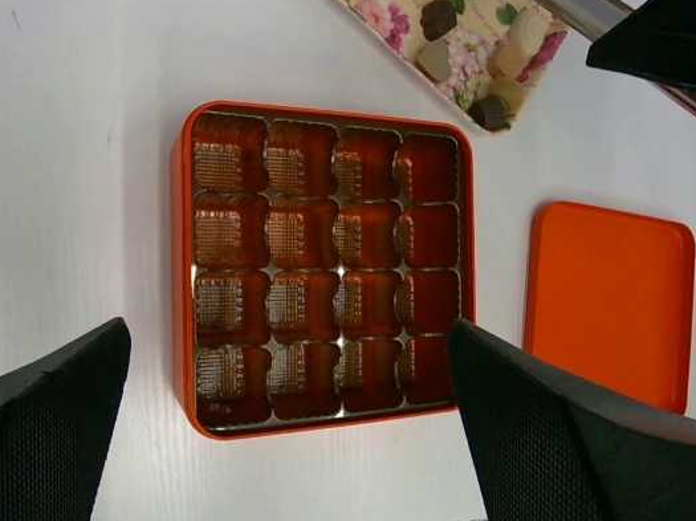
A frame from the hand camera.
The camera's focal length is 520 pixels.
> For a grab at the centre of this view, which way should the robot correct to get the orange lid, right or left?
right
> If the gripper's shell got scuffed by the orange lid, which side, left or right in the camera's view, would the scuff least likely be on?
left
